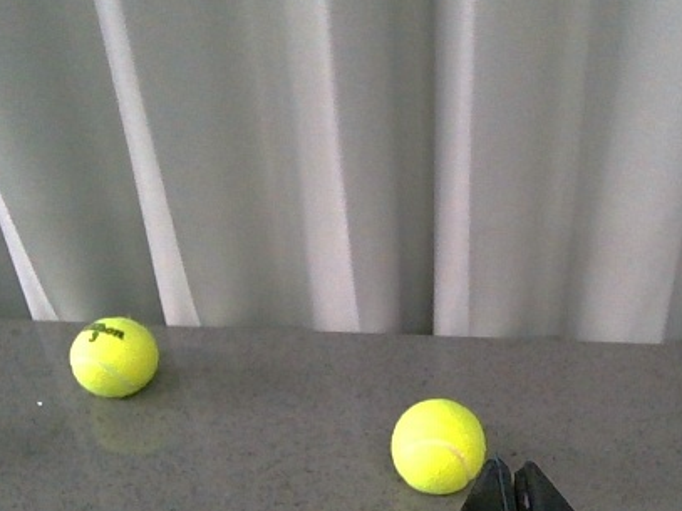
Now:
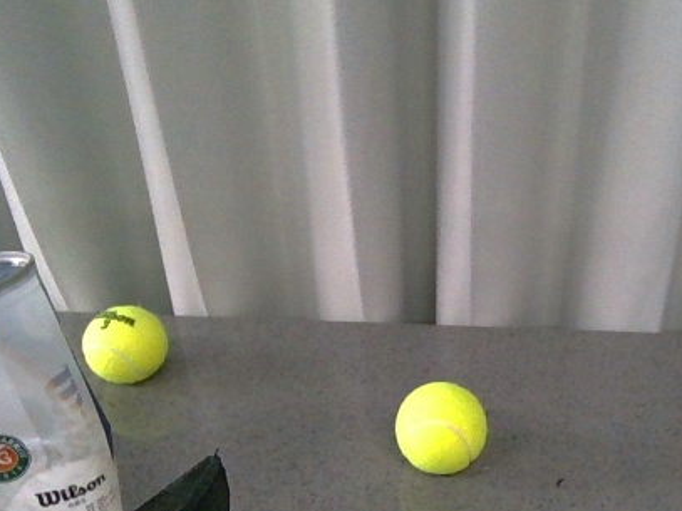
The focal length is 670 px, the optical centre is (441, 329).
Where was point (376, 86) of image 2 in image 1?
[372, 92]
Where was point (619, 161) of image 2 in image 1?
[621, 170]
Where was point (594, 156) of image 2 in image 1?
[595, 164]
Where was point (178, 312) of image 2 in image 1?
[170, 322]
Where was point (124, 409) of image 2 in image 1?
[113, 424]
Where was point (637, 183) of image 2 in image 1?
[639, 192]
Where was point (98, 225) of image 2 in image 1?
[87, 232]
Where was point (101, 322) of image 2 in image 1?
[89, 335]
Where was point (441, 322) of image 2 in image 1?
[439, 333]
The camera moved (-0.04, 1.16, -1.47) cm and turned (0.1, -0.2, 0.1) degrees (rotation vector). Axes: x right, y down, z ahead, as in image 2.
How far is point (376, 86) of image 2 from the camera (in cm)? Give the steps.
Same point in image 1: (372, 92)
Lens distortion: small
Corrected for the turn = (372, 92) rotated by (-0.1, 0.2, -0.1) degrees = (374, 94)
Parallax in y = 94 - 86 = 8 px, too small to triangulate
Estimated depth ≈ 58.9 cm
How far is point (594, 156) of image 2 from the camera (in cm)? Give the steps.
Same point in image 1: (595, 164)
Lens distortion: small
Corrected for the turn = (595, 164) rotated by (-0.1, 0.2, -0.1) degrees = (597, 165)
Parallax in y = 165 - 156 = 9 px, too small to triangulate
Estimated depth ≈ 62.6 cm
